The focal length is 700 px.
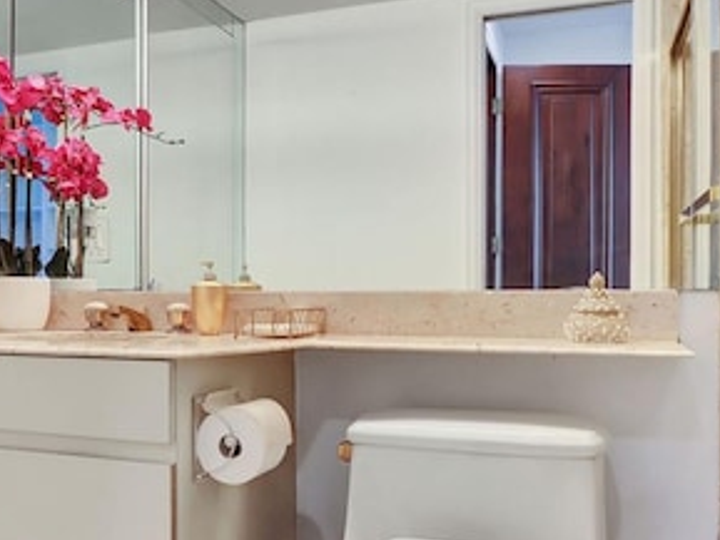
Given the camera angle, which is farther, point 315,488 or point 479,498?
point 315,488

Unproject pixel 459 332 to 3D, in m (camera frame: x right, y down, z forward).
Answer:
(0.23, 0.15, 1.64)

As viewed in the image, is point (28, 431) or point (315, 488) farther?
point (315, 488)

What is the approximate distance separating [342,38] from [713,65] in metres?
0.84

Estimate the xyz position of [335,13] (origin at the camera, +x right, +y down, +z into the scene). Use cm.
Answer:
(-7, -64, 179)

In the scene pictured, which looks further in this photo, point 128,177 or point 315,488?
point 128,177

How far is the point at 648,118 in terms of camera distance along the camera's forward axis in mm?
1566

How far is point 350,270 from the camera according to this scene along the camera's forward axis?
1.74m

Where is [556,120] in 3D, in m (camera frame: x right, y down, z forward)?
(0.44, -0.33, 1.60)

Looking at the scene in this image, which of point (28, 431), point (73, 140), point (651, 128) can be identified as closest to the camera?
point (28, 431)

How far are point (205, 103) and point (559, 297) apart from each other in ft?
3.54

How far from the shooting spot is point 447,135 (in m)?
1.69

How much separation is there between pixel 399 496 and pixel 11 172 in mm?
1376

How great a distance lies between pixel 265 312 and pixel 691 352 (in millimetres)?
940

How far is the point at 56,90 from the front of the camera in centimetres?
191

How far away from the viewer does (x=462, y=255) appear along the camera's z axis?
5.44 feet

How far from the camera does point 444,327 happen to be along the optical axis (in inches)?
64.9

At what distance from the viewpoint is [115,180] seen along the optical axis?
2055 millimetres

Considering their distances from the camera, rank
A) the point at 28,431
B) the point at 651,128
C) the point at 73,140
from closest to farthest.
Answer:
the point at 28,431 < the point at 651,128 < the point at 73,140

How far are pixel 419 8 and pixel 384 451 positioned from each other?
1051mm

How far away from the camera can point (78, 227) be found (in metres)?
2.03

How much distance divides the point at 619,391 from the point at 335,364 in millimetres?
653

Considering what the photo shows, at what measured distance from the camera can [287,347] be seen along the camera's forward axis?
144cm
